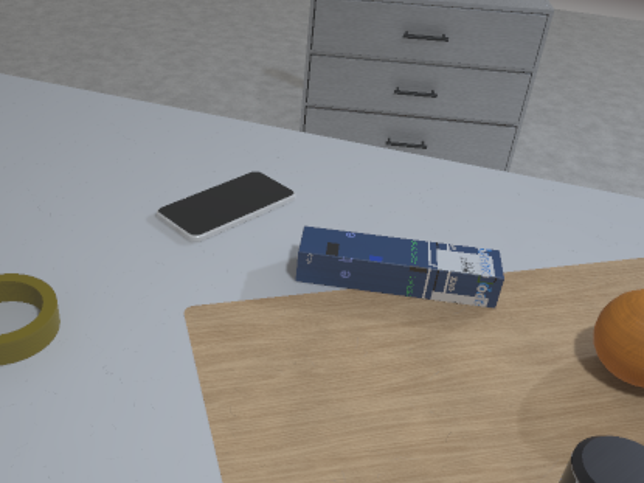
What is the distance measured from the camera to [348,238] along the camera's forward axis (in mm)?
732

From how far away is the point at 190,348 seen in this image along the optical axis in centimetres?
62.8

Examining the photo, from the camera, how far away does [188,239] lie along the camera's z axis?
767mm

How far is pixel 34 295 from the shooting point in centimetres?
64.5

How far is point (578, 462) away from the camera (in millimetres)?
395

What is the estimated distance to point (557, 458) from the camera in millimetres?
569

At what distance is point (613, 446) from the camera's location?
40.5cm

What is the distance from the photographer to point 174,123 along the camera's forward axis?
39.48 inches
